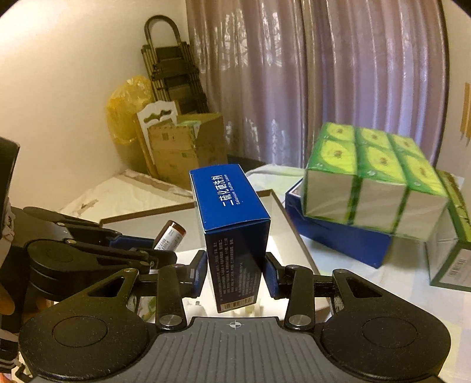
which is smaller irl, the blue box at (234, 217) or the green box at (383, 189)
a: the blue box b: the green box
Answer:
a
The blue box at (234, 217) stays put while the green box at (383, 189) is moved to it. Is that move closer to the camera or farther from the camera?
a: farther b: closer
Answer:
b
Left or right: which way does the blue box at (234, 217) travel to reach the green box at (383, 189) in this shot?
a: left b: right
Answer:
b
